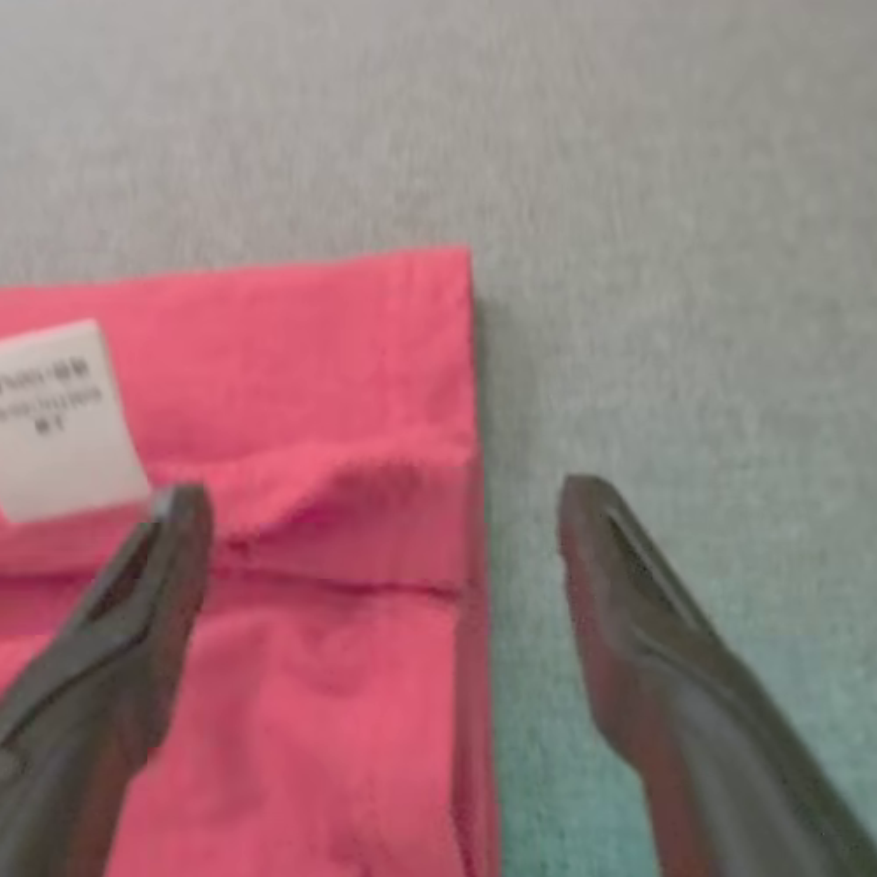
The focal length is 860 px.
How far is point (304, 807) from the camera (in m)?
0.133
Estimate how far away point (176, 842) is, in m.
0.135
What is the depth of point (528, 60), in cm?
24.1
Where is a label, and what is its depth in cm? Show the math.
Location: (57, 444)
Endpoints: (26, 335), (77, 512)
Span in the image = √((77 − 26)² + (512 − 335)²) = 184 px
Real span ≈ 3.1 cm
Distance from the camera = focal length × real span ÷ span in the image = 860 × 3.1 ÷ 184 = 14.5 cm
